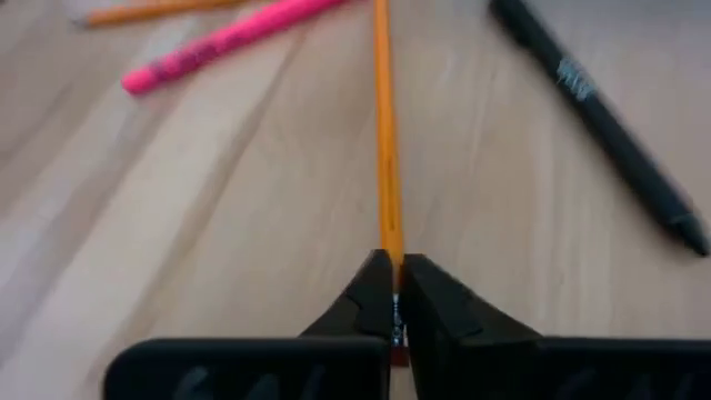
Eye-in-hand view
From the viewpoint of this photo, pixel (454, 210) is 12.6 cm away.
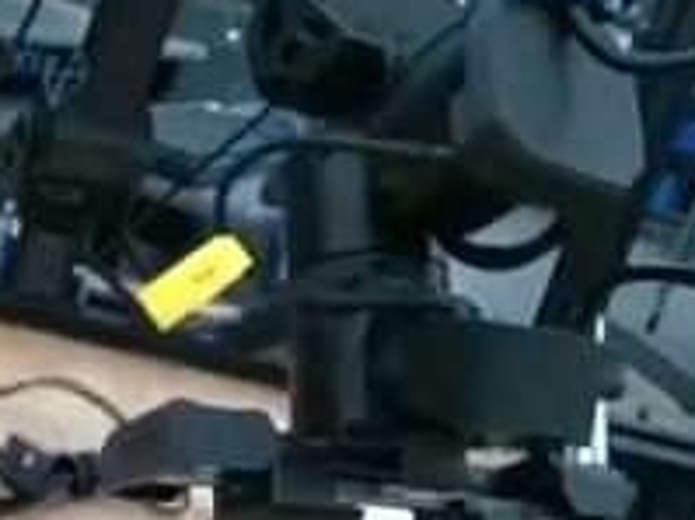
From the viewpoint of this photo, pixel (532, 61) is 35.3 cm away.
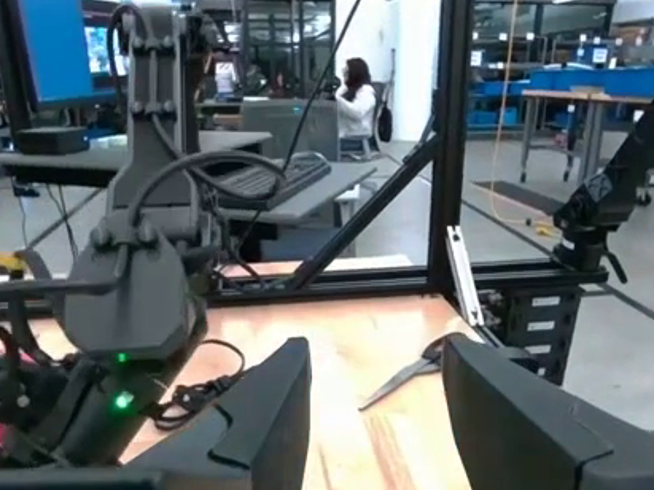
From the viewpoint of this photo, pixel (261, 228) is 105.5 cm away.
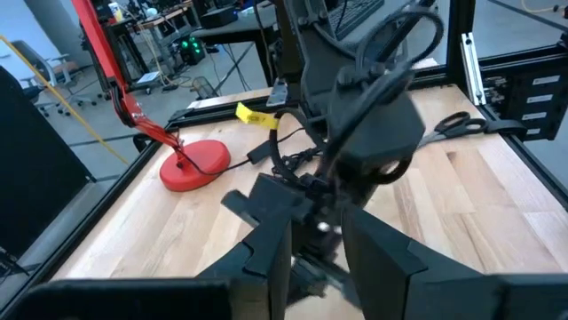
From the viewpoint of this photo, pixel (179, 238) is 45.0 cm away.
